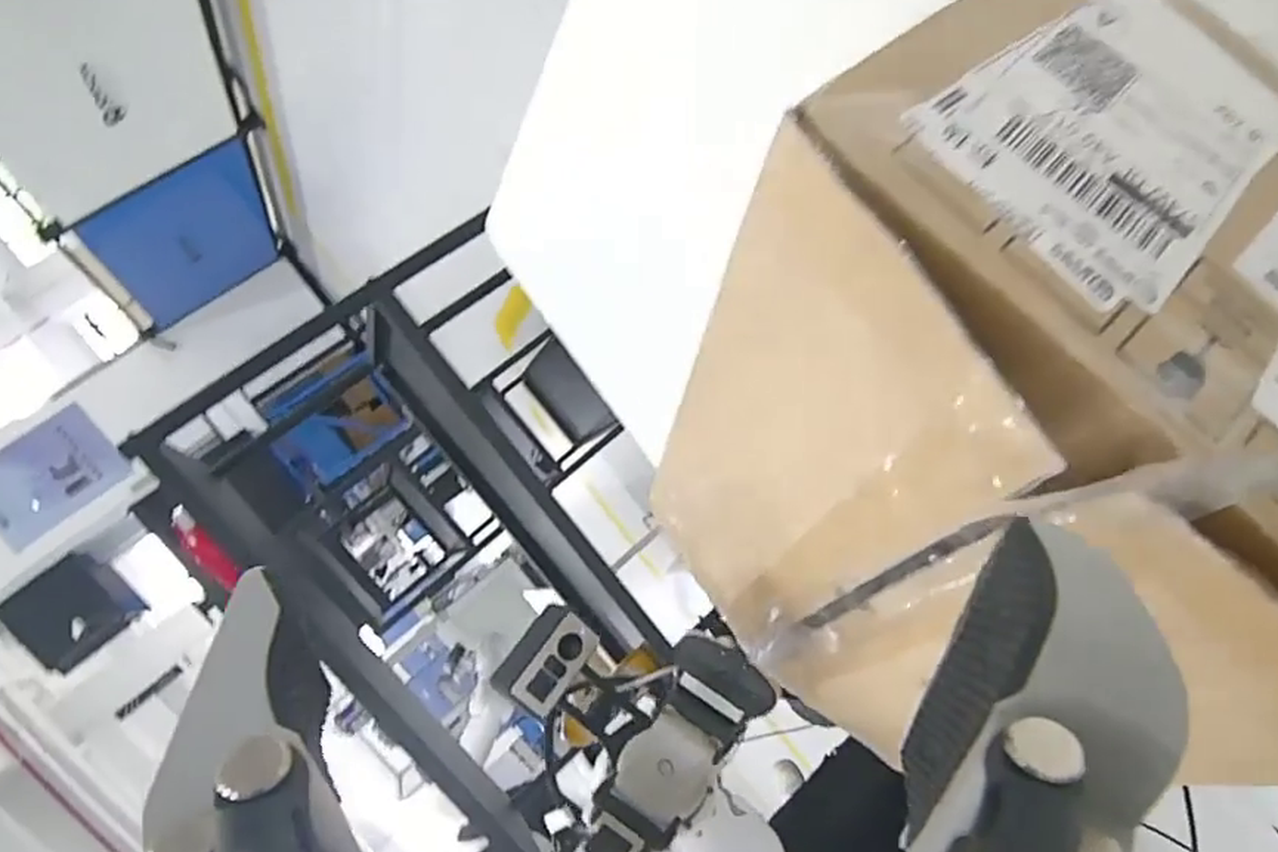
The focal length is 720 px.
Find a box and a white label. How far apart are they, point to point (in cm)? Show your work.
Box: at (1063, 241), depth ≈ 17.6 cm
White label: at (1116, 133), depth ≈ 19.0 cm
Difference across the image ≈ 4.5 cm
Depth difference = 19.0 − 17.6 = 1.4 cm
Distance = √(difference across the image² + depth difference²) = √(4.5² + 1.4²) = 4.7 cm
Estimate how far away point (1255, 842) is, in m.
0.915
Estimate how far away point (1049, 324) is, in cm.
16.8
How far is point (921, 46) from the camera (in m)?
0.192
